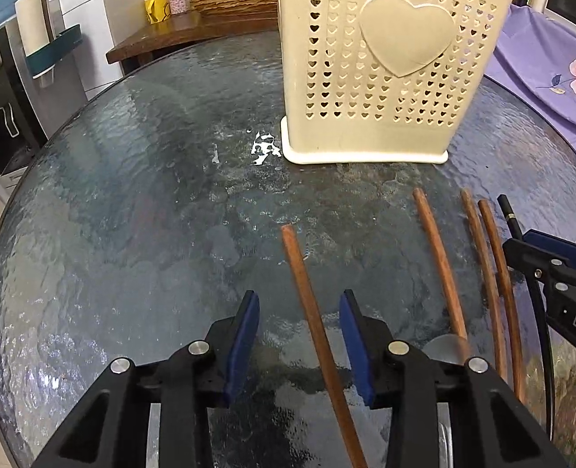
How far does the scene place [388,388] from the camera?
2.42 inches

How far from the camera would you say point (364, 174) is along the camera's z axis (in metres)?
0.183

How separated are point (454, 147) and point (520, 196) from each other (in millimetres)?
78

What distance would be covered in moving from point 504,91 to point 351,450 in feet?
1.762

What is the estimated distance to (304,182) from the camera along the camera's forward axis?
0.589ft

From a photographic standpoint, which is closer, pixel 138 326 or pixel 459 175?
pixel 138 326

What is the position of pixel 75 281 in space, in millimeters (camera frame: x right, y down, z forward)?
(-143, 32, 139)

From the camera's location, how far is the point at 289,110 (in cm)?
15.5

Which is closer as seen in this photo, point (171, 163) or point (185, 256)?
point (185, 256)

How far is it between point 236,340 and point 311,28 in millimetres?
144

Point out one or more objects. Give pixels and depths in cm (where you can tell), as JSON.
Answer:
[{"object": "cream perforated utensil holder", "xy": [386, 58], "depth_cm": 11.9}, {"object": "wooden side table", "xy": [195, 31], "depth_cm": 50.0}, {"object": "round glass table", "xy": [146, 195]}]

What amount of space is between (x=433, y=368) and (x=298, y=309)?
0.252 feet

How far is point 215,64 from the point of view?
0.314 metres

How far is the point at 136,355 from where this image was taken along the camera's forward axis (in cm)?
11.7

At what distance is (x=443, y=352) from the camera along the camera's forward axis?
105mm

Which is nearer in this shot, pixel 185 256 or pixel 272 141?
pixel 185 256

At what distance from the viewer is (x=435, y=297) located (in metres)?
0.131

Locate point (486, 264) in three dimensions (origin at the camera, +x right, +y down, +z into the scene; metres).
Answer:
(0.122, 0.020, 0.134)
